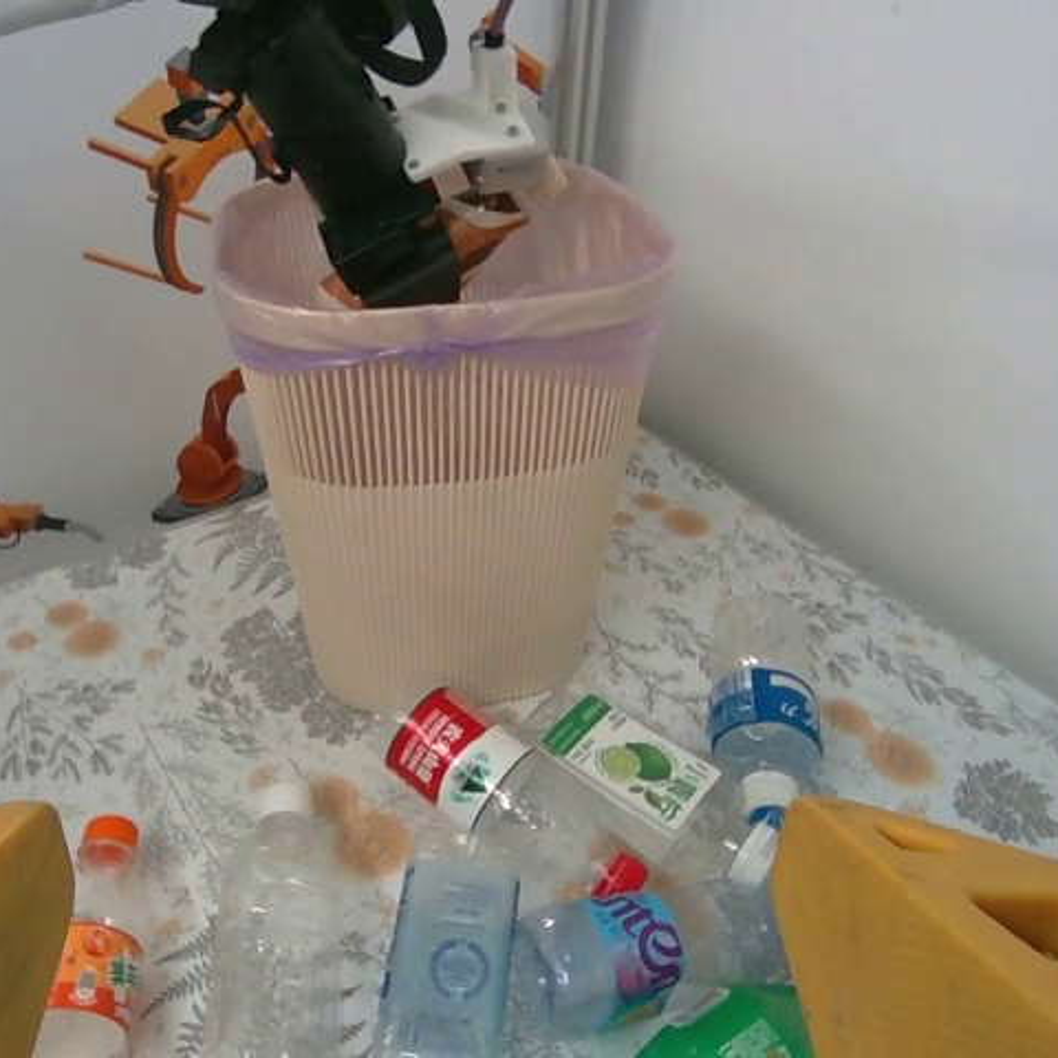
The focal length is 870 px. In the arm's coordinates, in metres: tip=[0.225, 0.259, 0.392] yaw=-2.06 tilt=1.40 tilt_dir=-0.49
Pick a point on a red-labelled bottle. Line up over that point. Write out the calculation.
Red-labelled bottle: pixel (470, 750)
Where the gripper would land: below the picture
Offset right in the picture ≈ 0.025 m
Offset up in the picture ≈ 0.264 m
Picture right, in the arm's axes = (cos(yaw), sin(yaw)) = (cos(-2.06), sin(-2.06)) = (-0.470, -0.883)
Picture up, in the arm's axes = (-sin(yaw), cos(yaw)) = (0.883, -0.470)
Move = offset right × picture right + offset up × picture up = 0.025 × (-0.470, -0.883) + 0.264 × (0.883, -0.470) = (0.221, -0.146) m
Target = tip + move = (0.225, 0.259) + (0.221, -0.146) = (0.446, 0.113) m
Distance to move = √(0.221² + (-0.146)²) = 0.265 m
Lined up already (within 0.02 m)? 0.265 ≥ 0.02, so no
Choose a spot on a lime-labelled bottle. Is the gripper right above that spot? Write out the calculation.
Lime-labelled bottle: pixel (624, 772)
Where the gripper would land: below the picture
Offset right in the picture ≈ 0.115 m
Offset up in the picture ≈ 0.267 m
Picture right, in the arm's axes = (cos(yaw), sin(yaw)) = (cos(-2.06), sin(-2.06)) = (-0.470, -0.883)
Picture up, in the arm's axes = (-sin(yaw), cos(yaw)) = (0.883, -0.470)
Move = offset right × picture right + offset up × picture up = 0.115 × (-0.470, -0.883) + 0.267 × (0.883, -0.470) = (0.182, -0.227) m
Target = tip + move = (0.225, 0.259) + (0.182, -0.227) = (0.407, 0.032) m
Distance to move = √(0.182² + (-0.227)²) = 0.291 m
Lined up (within 0.02 m)? 0.291 ≥ 0.02, so no
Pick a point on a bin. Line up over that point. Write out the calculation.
Bin: pixel (448, 508)
Where the gripper would land: below the picture
Offset right in the picture ≈ 0.013 m
Offset up in the picture ≈ 0.332 m
Picture right, in the arm's axes = (cos(yaw), sin(yaw)) = (cos(-2.06), sin(-2.06)) = (-0.470, -0.883)
Picture up, in the arm's axes = (-sin(yaw), cos(yaw)) = (0.883, -0.470)
Move = offset right × picture right + offset up × picture up = 0.013 × (-0.470, -0.883) + 0.332 × (0.883, -0.470) = (0.287, -0.168) m
Target = tip + move = (0.225, 0.259) + (0.287, -0.168) = (0.512, 0.091) m
Distance to move = √(0.287² + (-0.168)²) = 0.333 m
Lined up already (within 0.02 m)? 0.333 ≥ 0.02, so no
